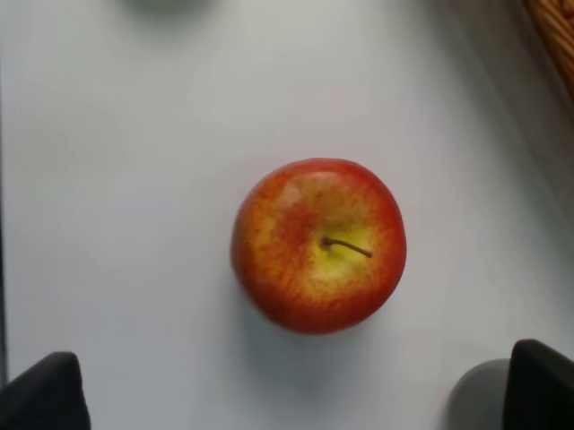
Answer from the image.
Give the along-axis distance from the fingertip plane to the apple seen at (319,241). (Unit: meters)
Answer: 0.107
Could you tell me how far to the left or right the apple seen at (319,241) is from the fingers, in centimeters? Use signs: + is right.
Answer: 1.1
